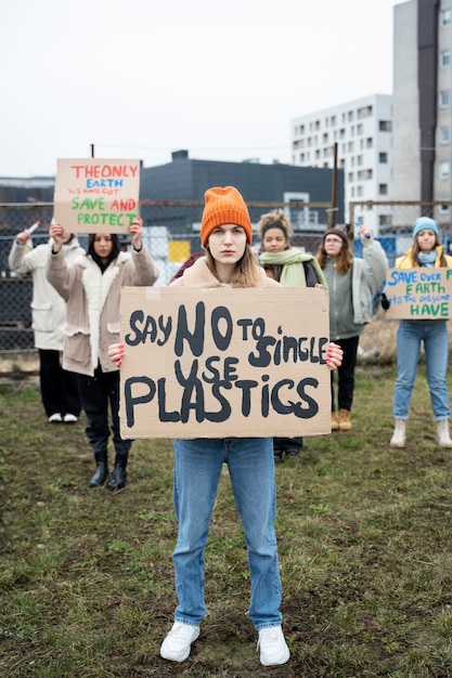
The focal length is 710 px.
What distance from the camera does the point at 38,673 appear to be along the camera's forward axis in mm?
2875

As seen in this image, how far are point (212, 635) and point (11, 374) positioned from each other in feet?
22.2

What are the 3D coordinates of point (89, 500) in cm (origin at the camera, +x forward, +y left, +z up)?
(505, 97, -115)

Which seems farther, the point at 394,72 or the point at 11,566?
the point at 394,72

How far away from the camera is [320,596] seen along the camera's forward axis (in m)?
3.50

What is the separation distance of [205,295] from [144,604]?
5.32 feet

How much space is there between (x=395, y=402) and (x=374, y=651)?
3.38 m

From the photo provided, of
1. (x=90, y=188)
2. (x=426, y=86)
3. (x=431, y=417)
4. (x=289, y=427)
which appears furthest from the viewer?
(x=426, y=86)

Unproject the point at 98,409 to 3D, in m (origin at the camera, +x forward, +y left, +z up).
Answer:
(5.20, 0.93, -0.52)

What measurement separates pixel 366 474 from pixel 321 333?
2.89 meters

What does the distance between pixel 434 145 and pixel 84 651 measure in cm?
5285

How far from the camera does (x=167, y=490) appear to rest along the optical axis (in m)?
5.24

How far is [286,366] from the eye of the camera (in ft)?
9.37

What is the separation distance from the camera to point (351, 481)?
5.32 m

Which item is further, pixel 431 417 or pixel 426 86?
pixel 426 86

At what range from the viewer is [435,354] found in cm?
600

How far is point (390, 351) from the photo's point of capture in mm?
10211

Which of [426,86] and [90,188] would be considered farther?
[426,86]

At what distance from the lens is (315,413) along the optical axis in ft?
9.34

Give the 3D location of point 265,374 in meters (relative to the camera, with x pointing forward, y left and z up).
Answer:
(2.85, -0.16, -0.14)

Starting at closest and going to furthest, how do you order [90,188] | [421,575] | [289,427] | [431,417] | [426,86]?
[289,427] → [421,575] → [90,188] → [431,417] → [426,86]

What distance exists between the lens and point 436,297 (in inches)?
234

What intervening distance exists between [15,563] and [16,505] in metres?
1.06
